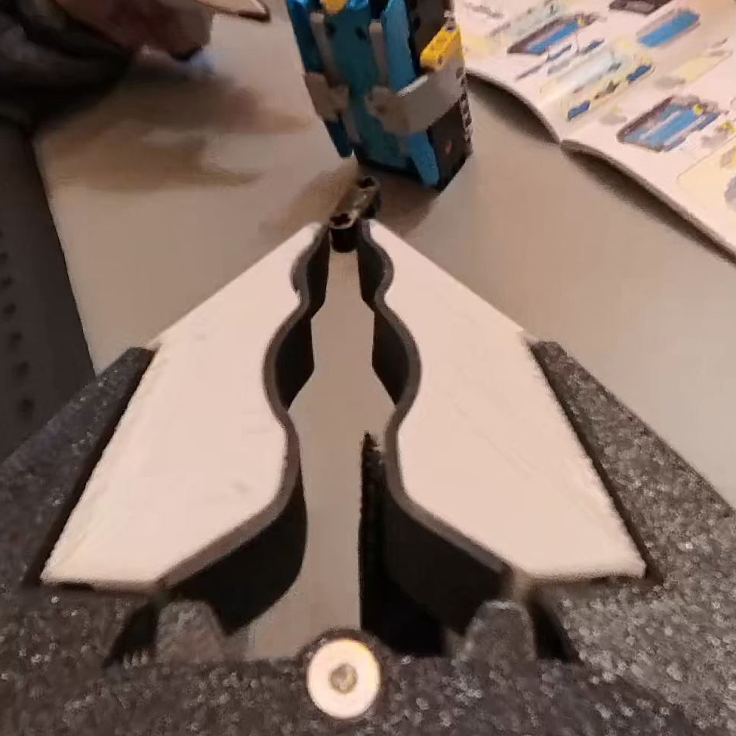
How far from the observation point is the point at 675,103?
0.925 feet

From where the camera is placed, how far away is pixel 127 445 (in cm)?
7.9

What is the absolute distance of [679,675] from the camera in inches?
2.38

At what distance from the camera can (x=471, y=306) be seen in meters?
0.10

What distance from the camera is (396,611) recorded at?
218mm

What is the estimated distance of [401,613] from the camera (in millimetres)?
218

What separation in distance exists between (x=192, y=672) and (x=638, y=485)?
0.05 m

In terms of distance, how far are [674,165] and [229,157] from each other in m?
0.24

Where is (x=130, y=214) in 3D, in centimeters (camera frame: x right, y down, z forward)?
(-14.5, -9.5, 35.4)

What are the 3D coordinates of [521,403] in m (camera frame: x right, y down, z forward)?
(0.021, 0.004, 0.087)

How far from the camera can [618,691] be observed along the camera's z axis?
0.181 feet

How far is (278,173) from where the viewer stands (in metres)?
0.34

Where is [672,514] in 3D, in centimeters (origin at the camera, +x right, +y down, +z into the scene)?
(3.5, 1.6, 7.3)

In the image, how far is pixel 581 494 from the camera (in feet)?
0.25
